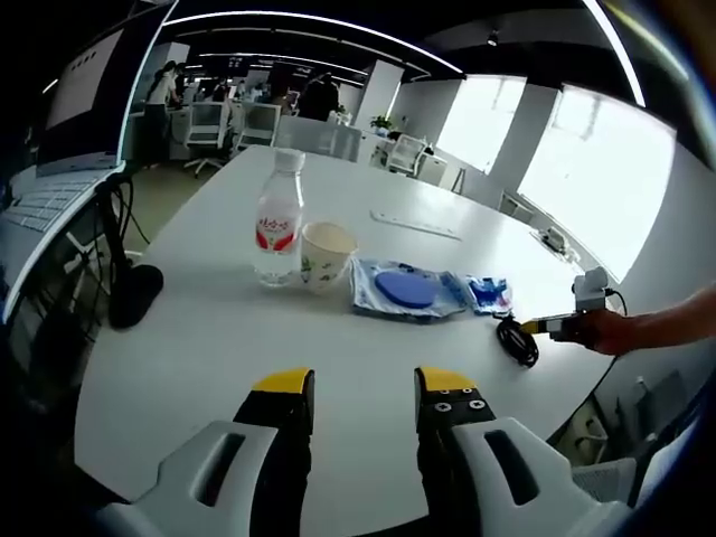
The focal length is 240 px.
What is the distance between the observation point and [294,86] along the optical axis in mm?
2447

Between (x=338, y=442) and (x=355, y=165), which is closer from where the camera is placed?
(x=338, y=442)

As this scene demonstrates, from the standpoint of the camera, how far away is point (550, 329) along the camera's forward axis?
30.3 cm

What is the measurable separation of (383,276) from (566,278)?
1.09 metres

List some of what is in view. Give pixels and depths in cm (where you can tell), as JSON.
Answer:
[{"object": "blue disc", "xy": [405, 290], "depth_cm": 36.4}, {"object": "white table", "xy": [200, 336], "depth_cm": 20.4}, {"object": "water bottle", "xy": [280, 219]}, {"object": "paper cup", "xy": [326, 254], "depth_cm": 26.9}]

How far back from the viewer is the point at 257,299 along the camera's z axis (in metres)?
0.27

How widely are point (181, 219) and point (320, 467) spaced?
443 millimetres

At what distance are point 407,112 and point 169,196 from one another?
5.64 metres

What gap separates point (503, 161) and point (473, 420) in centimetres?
352.9

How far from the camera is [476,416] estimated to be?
0.06m

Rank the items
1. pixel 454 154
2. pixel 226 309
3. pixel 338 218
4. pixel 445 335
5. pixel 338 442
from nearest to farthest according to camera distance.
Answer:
1. pixel 338 442
2. pixel 226 309
3. pixel 445 335
4. pixel 338 218
5. pixel 454 154

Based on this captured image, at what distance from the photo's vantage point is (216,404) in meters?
0.16

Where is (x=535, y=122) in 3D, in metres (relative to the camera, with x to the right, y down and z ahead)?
(2.219, -1.881, 2.040)

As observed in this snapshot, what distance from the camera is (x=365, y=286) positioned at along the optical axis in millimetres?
348

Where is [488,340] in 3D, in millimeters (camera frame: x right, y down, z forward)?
(206, 123, 343)

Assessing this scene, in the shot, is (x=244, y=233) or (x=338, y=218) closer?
(x=244, y=233)

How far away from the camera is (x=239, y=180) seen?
0.54 meters

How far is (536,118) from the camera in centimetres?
200.5
